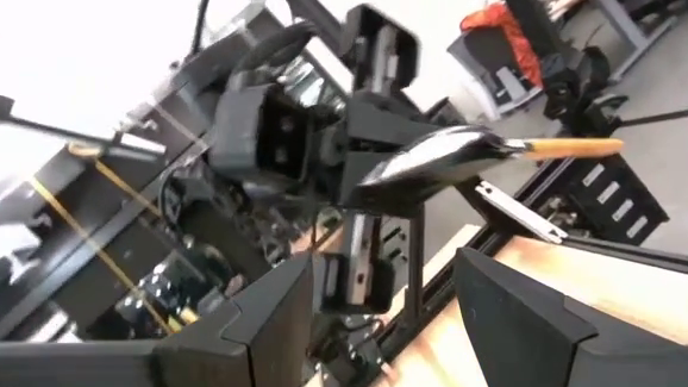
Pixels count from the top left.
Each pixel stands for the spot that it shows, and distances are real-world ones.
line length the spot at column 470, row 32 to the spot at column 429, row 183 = 4.56 meters
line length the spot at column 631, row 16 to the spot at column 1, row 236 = 6.81 meters
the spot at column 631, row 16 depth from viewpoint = 3.83 meters
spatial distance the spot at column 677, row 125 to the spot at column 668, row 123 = 0.10 meters
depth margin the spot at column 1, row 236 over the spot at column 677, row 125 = 1.74 meters
